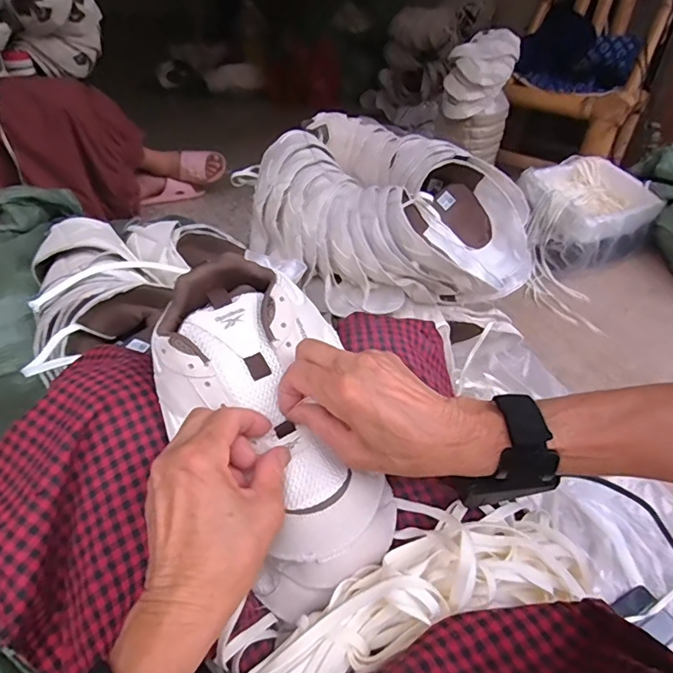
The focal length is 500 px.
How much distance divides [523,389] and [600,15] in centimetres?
130.5

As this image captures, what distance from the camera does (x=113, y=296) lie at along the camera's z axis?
0.560 m

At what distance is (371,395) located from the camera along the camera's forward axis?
0.319 m

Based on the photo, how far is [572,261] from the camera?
1.271m

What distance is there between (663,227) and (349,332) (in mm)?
1245

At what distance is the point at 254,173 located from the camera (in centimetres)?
85.3

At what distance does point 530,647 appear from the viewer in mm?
297

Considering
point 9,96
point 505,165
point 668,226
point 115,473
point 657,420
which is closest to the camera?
point 657,420

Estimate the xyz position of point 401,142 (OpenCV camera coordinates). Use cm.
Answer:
(11.5, -34.7, 90.0)

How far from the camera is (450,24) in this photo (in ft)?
6.469

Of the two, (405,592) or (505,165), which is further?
(505,165)

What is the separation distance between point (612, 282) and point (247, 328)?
1226 mm

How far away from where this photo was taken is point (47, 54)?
3.894 ft

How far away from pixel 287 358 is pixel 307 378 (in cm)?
5.1

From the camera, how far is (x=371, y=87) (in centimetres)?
232.2

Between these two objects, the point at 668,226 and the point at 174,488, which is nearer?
the point at 174,488

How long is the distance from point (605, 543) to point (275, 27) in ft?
7.963

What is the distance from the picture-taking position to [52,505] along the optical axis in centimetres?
32.5

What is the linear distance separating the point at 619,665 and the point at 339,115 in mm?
897

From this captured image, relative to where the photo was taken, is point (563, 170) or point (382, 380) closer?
point (382, 380)

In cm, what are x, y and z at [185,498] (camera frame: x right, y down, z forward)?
(-8.4, 9.0, 27.1)

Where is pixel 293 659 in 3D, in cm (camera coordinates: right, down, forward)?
(-2.8, 21.1, 32.0)

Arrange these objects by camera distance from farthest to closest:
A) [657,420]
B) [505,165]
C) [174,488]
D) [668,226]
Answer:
[505,165] → [668,226] → [657,420] → [174,488]
